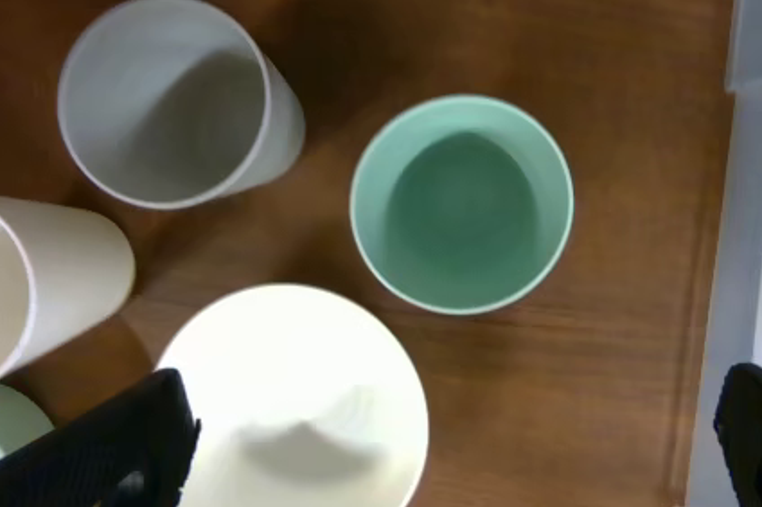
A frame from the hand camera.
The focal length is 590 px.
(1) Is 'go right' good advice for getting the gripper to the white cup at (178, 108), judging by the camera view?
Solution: No.
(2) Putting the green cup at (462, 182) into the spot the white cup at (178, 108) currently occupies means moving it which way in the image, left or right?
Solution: Left.
